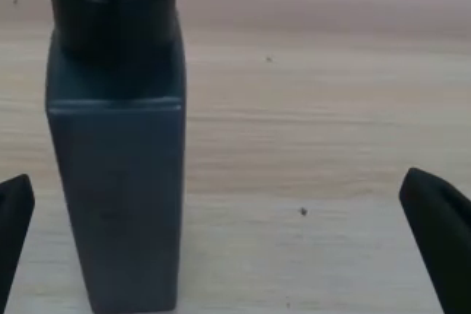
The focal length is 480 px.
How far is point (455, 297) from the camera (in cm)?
9.9
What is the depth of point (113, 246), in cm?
15.5
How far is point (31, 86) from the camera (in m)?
0.29
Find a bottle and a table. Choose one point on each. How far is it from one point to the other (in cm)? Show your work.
Bottle: pixel (114, 165), depth ≈ 12.8 cm
Table: pixel (333, 310), depth ≈ 20.4 cm
Gap in the image plane ≈ 9.8 cm
Depth gap = 20.4 - 12.8 = 7.6 cm
Distance = √(gap in the image plane² + depth gap²) = √(9.8² + 7.6²) = 12.4 cm
